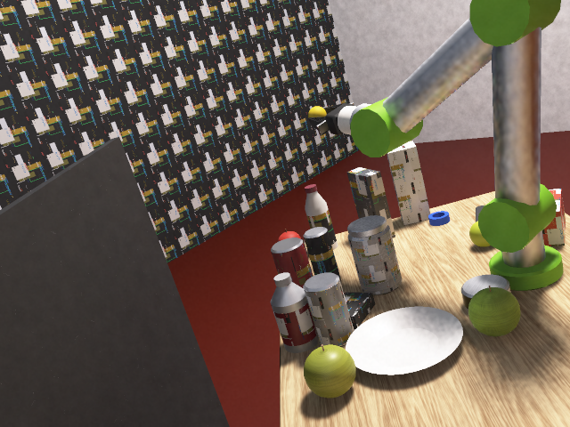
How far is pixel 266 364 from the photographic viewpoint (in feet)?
7.771

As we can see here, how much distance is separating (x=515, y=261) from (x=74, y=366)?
0.780 metres

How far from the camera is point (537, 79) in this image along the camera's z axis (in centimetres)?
88.9

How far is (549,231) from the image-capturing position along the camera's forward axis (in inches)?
44.17

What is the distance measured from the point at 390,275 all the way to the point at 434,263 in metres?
0.136

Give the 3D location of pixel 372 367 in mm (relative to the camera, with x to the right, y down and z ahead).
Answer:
(140, 246, 902)

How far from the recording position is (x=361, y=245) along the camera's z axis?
1.114m

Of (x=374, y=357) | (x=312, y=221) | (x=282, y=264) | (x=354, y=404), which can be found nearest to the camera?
(x=354, y=404)

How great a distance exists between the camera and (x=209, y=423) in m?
1.556

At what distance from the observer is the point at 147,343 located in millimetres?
1275

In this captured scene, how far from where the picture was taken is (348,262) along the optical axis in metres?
1.341

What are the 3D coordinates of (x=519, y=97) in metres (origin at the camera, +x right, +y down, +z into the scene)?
(0.377, -0.187, 0.894)

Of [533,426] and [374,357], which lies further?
[374,357]

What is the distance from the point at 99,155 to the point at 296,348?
632 mm

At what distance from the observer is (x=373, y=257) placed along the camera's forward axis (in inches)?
43.90

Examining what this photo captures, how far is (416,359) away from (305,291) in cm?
22.2

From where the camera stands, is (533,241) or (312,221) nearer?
(533,241)
